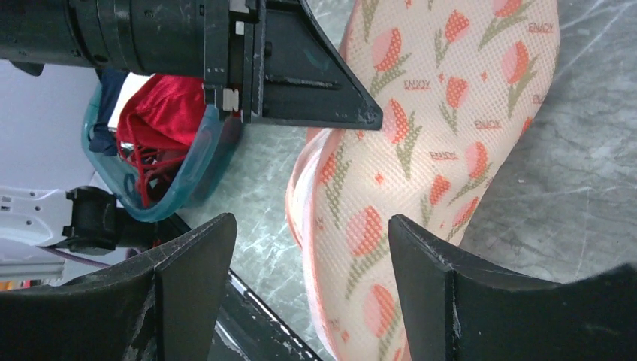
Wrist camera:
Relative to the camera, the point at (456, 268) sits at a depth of eight centimetres.
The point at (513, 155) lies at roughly twenty-eight centimetres from the camera.
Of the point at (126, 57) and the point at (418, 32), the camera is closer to the point at (126, 57).
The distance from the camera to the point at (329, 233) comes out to nineteen centimetres.
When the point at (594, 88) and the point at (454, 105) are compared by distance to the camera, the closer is the point at (454, 105).
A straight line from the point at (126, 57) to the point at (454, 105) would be nineteen centimetres long.
